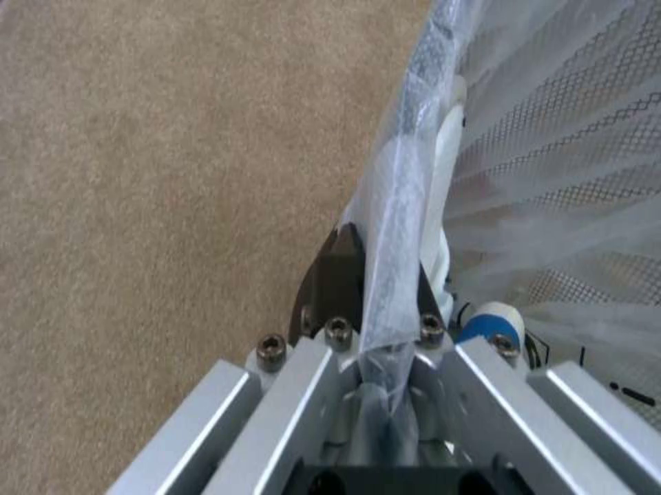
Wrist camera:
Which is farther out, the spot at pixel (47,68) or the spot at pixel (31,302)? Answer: the spot at pixel (47,68)
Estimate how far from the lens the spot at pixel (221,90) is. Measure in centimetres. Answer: 44.4 cm
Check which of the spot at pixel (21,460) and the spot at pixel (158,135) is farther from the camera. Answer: the spot at pixel (158,135)
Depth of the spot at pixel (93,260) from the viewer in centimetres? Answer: 34.1 cm
